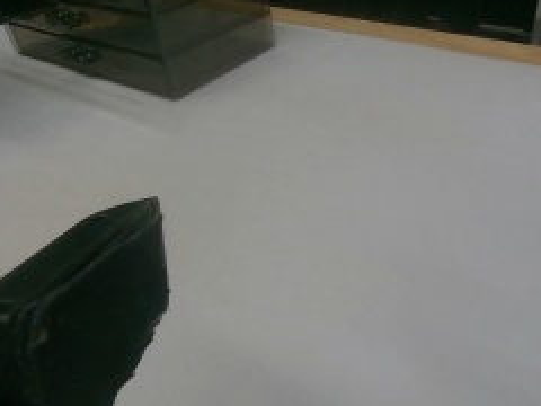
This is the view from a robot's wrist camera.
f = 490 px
**Tell me how far into the scene the point at (7, 190) sits, measured from the camera.
(a) 22.2 centimeters
(b) 34.2 centimeters
(c) 14.5 centimeters
(d) 9.4 centimeters**
b

**Tell me how far into the scene the point at (190, 384) sits, measured from the camera.
(a) 13.0 centimeters
(b) 20.9 centimeters**
b

**Tell me how far into the scene the point at (485, 179) sits, measured from the camera.
(a) 13.4 centimeters
(b) 59.4 centimeters
(c) 6.4 centimeters
(d) 28.2 centimeters**
d

**Tell me how far into the scene the point at (219, 120) sits, measured from the camera.
(a) 23.7 centimeters
(b) 98.2 centimeters
(c) 38.0 centimeters
(d) 61.1 centimeters**
c

**Tell me how far into the scene the point at (185, 93) sits, measured from the camera.
(a) 10.8 centimeters
(b) 21.3 centimeters
(c) 42.1 centimeters**
c

